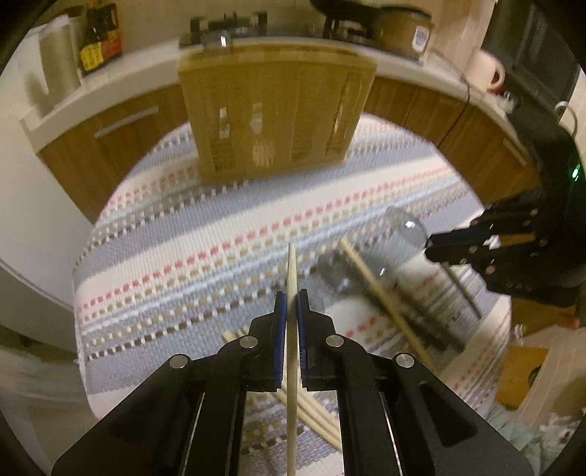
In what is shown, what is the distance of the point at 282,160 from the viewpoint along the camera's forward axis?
0.873ft

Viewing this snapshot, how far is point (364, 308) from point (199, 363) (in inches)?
7.33

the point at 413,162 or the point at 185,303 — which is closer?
the point at 185,303

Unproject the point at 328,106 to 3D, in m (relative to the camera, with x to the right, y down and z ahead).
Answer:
(0.039, -0.148, 0.210)

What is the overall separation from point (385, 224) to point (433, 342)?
157mm

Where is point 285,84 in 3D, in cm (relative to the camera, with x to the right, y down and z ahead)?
(-0.7, -14.8, 17.4)

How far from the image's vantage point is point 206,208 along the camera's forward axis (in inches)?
9.97

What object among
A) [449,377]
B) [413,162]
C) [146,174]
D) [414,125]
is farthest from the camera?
[414,125]

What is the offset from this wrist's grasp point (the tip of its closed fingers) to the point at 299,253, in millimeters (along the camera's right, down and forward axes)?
(7, -23, 105)

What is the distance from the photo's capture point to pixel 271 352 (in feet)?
0.227

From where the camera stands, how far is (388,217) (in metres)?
0.271

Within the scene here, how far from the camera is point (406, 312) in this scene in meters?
0.214

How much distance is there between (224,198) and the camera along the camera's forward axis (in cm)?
26.3

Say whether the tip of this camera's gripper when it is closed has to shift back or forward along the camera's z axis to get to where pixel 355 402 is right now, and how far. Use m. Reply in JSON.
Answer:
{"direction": "back", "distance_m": 0.086}

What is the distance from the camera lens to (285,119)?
0.212 m

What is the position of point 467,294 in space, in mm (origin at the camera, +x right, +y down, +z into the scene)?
(235, 70, 230)

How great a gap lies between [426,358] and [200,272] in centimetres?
25.9

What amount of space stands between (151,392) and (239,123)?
23.0 centimetres

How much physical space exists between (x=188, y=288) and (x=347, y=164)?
266 millimetres

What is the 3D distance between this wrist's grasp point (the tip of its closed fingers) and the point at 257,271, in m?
0.099

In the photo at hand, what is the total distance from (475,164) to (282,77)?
107.5cm

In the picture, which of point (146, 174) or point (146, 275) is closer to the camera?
point (146, 275)

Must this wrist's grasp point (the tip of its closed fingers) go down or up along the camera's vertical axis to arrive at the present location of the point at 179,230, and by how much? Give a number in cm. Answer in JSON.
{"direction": "up", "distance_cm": 4.8}

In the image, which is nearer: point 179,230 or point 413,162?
point 179,230

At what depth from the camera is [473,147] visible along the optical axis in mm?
711

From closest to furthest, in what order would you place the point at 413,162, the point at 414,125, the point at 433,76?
the point at 413,162, the point at 433,76, the point at 414,125

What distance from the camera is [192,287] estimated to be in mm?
207
